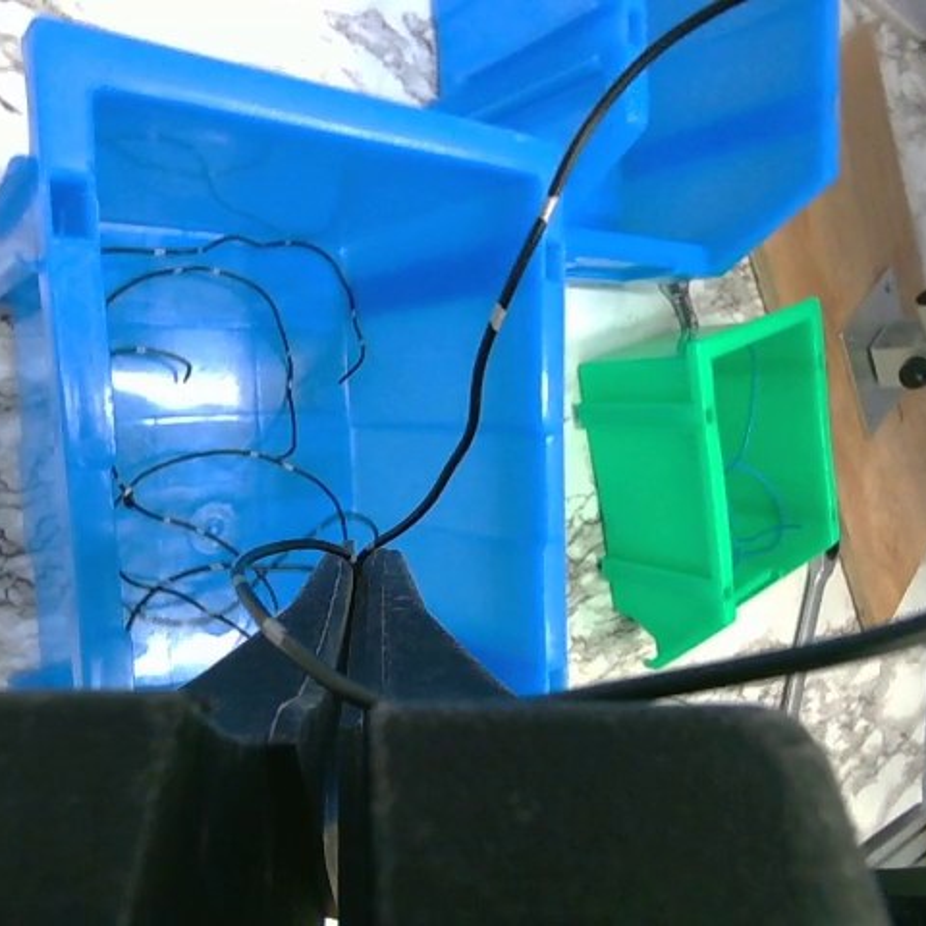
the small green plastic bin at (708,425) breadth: 13.2 centimeters
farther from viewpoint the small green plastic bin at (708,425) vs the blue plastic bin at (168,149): the small green plastic bin
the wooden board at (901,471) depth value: 64.5 centimeters
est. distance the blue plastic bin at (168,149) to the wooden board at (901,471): 67.5 centimeters
